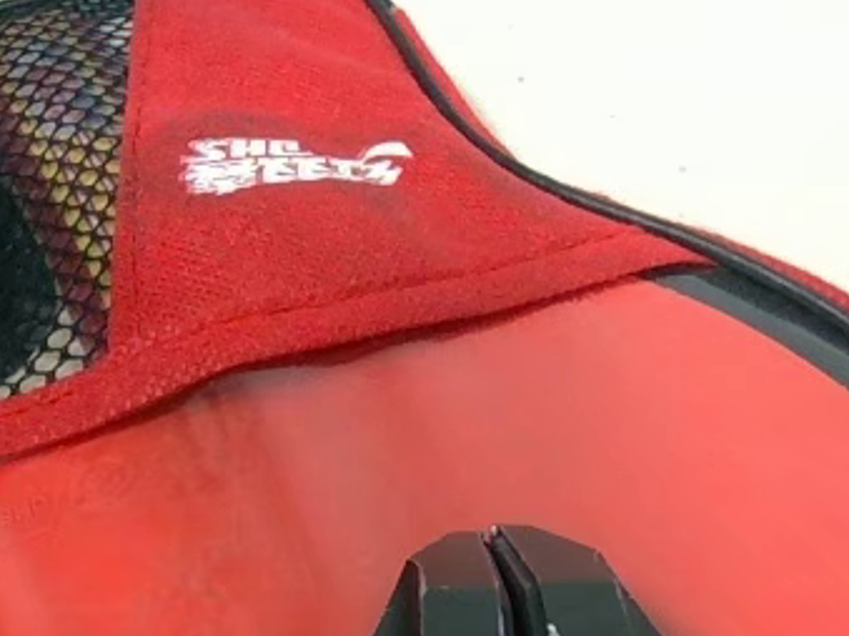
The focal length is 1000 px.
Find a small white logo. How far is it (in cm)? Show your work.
Position in the image: (221, 166)
Endpoints: (184, 166), (399, 166)
Apparent span = 399 - 184 = 215 px
Physical span ≈ 3.0 cm
Distance = focal length · physical span / apparent span = 1000 · 3.0 / 215 = 14.0 cm
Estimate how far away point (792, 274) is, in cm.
12.7
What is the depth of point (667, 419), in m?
0.122
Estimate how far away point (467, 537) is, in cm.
8.8
